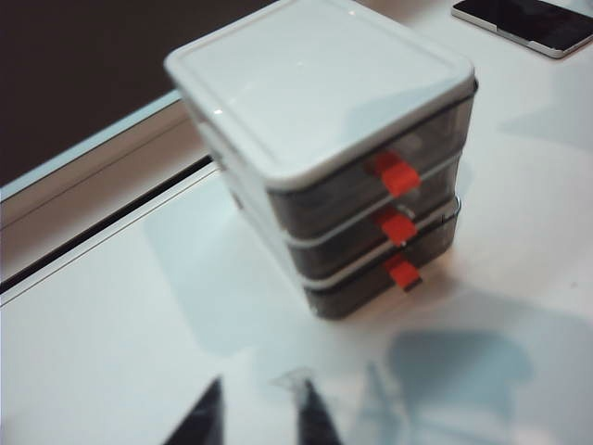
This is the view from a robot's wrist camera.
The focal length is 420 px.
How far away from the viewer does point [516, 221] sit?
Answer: 33.9cm
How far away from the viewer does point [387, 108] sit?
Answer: 20.9cm
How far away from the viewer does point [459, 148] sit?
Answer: 24.4cm
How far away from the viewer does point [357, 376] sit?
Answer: 28.9cm
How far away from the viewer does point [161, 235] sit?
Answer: 40.5cm
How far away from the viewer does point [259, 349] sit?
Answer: 31.5cm
